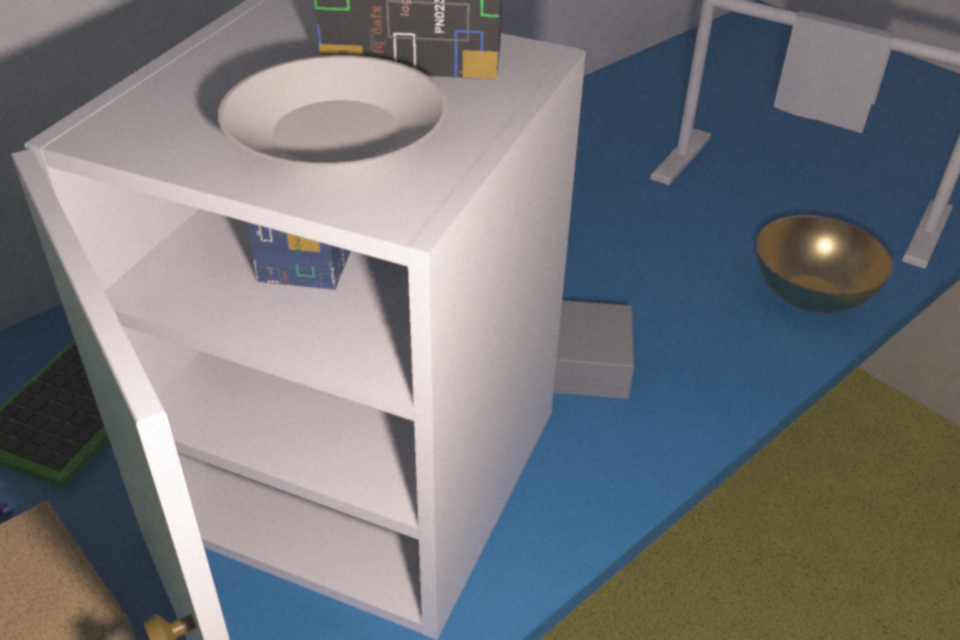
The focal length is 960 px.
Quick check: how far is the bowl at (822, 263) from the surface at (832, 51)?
Around 27.3 centimetres
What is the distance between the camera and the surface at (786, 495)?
Around 186.6 centimetres
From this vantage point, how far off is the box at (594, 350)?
Around 105.4 centimetres
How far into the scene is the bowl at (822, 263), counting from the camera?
Around 124.4 centimetres
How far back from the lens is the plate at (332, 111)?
Around 68.6 centimetres
